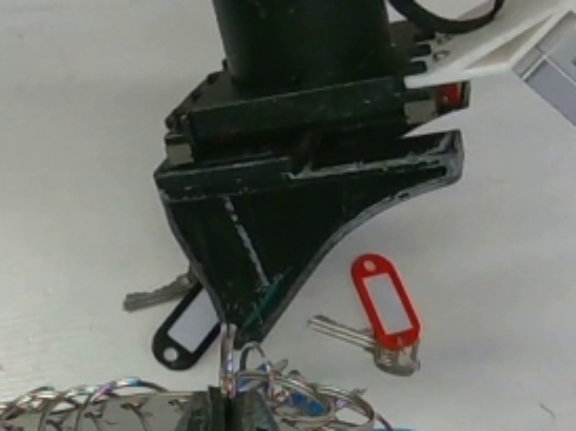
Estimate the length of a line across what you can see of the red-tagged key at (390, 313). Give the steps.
Actual size ≈ 4.8 cm
Edges: (367, 255), (404, 347)
Size in pixels = √((404 − 367)² + (347 − 255)²) = 99 px
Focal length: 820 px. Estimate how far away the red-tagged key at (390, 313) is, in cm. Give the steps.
Distance = focal length × actual size ÷ size in pixels = 820 × 4.8 ÷ 99 = 39.8 cm
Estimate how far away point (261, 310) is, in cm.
30.8
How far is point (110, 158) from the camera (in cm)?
37.9
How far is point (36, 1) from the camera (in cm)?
40.4
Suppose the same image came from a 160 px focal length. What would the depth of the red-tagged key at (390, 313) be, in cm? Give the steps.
Distance = focal length × actual size ÷ size in pixels = 160 × 4.8 ÷ 99 = 7.8 cm
